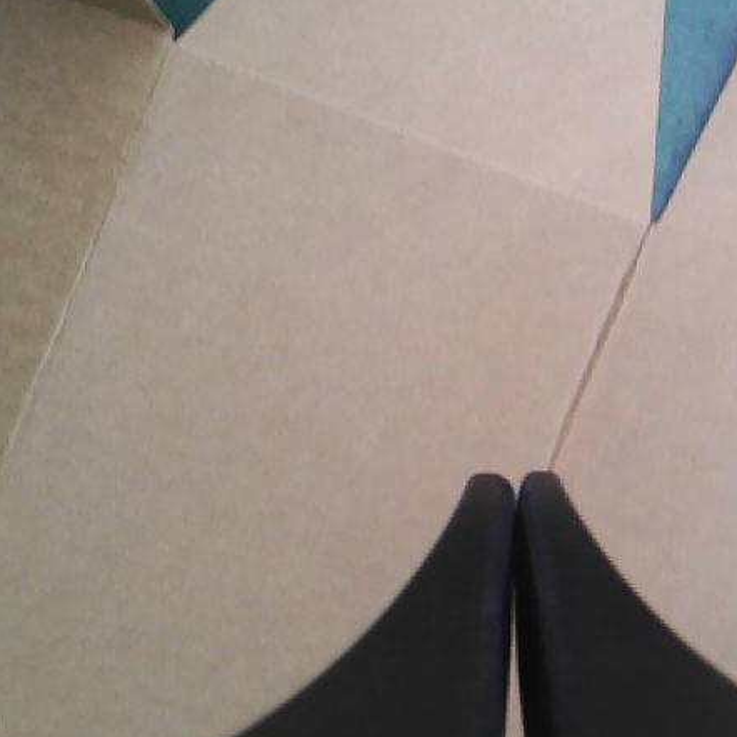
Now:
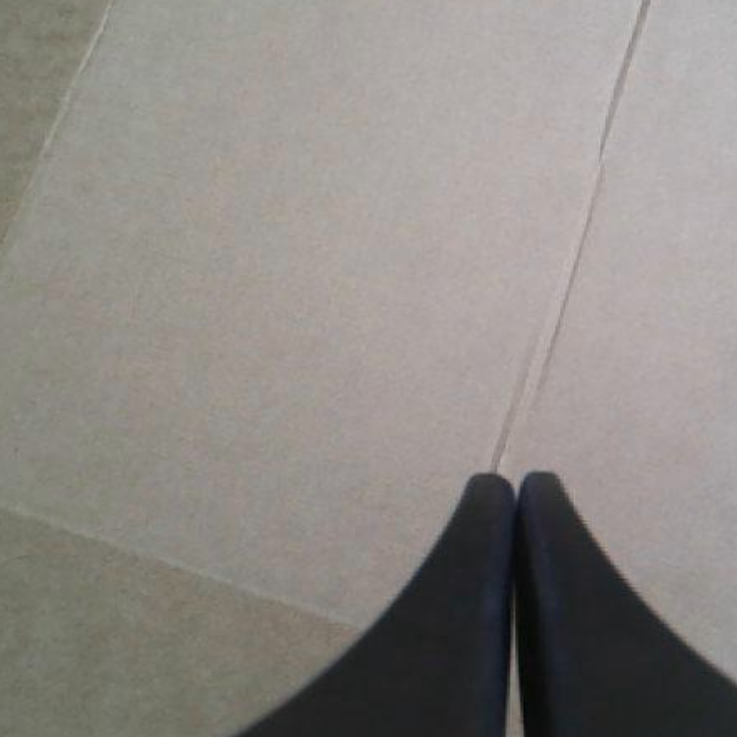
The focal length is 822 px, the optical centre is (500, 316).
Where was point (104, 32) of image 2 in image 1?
[66, 322]
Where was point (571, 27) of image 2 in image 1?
[527, 356]
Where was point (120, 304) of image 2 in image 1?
[87, 605]
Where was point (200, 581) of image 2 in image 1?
out of view
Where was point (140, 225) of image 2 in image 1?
[104, 529]
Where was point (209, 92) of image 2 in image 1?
[169, 396]
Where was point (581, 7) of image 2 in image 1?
[538, 335]
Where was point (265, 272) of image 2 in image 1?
[220, 586]
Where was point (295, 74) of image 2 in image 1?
[254, 383]
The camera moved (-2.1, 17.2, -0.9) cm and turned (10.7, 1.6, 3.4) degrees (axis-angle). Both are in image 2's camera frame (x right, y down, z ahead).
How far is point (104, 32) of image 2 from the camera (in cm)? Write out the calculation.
Same point in image 1: (66, 322)
Lens distortion: small
Corrected for the turn = (66, 322) rotated by (-10.7, -1.6, -3.4) degrees = (32, 507)
Parallax in y = 507 − 32 = 475 px
Pixels from centre = 507 − 316 = 191 px
Depth = (focal length × move down − pixels from centre × move ahead) ÷ parallax = (822 × 17.2 − 191 × (-0.9)) ÷ 475 = (14138.4 − (-171.9)) ÷ 475 = 14310.3 ÷ 475 = 30.1 cm
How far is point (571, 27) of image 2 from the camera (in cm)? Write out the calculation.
Same point in image 1: (527, 356)
Lens distortion: small
Corrected for the turn = (527, 356) rotated by (-10.7, -1.6, -3.4) degrees = (511, 512)
Parallax in y = 512 − 27 = 485 px
Pixels from centre = 512 − 316 = 196 px
Depth = (focal length × move down − pixels from centre × move ahead) ÷ parallax = (822 × 17.2 − 196 × (-0.9)) ÷ 485 = (14138.4 − (-176.4)) ÷ 485 = 14314.8 ÷ 485 = 29.5 cm
